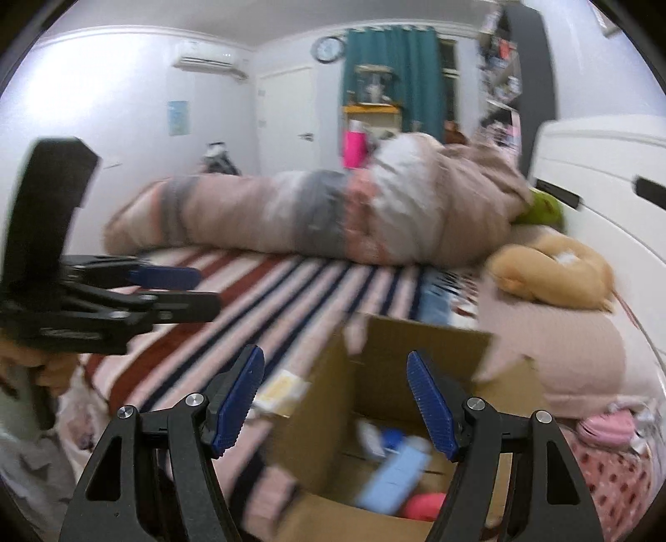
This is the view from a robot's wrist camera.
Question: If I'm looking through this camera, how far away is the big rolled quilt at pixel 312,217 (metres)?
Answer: It's 0.679 m away.

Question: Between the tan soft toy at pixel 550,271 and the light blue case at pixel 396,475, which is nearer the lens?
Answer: Should be the light blue case.

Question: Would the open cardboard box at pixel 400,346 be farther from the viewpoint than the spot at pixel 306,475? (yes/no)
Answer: Yes.

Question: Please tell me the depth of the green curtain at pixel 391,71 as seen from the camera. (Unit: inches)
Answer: About 79.4 in.

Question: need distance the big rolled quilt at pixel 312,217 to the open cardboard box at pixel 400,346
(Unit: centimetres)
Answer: About 51.7 cm.

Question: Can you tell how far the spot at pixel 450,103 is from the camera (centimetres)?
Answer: It's roughly 210.9 cm from the lens.

